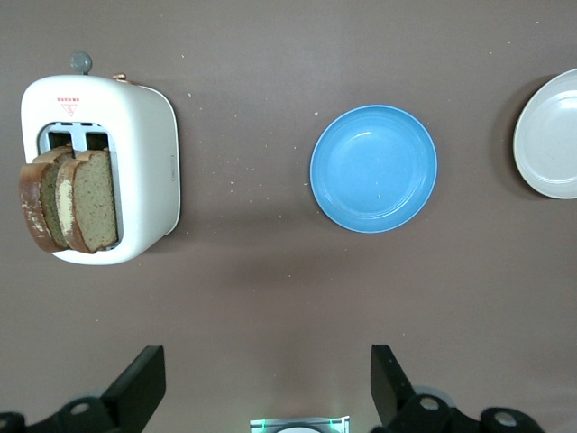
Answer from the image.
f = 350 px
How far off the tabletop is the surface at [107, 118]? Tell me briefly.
Its height is 6.4 inches.

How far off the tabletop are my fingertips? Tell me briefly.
The tips are 16.6 inches up.

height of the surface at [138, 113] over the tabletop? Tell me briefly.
Its height is 5.4 inches.

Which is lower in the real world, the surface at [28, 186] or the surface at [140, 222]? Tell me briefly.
The surface at [140, 222] is lower.

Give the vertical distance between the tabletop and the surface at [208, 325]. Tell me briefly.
It's 0.0 inches up.

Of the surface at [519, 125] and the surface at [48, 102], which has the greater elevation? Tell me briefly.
The surface at [48, 102] is higher.

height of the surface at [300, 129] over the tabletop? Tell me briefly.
It's 0.0 inches up.

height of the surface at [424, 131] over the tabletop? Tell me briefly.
Its height is 0.9 inches.

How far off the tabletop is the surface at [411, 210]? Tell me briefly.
It's 0.8 inches up.

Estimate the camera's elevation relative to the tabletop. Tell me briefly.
It's 22.2 inches up.

